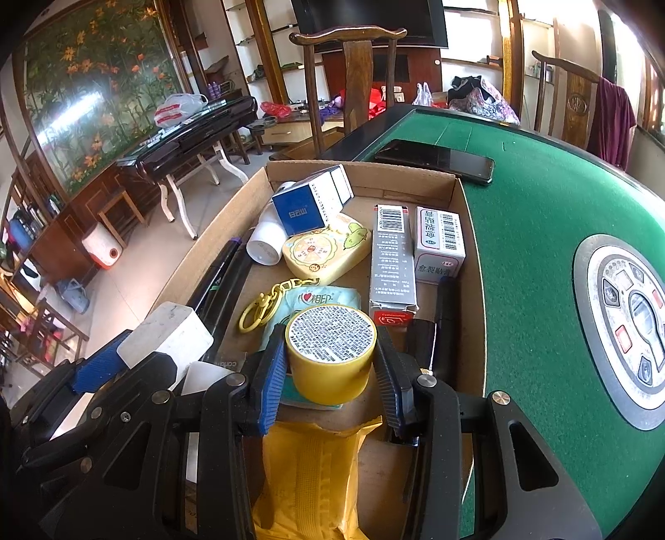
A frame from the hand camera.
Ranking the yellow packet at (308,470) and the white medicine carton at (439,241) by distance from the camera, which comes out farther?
The white medicine carton.
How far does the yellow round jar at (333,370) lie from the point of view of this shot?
0.094 meters.
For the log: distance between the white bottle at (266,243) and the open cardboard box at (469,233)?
0.144 meters.
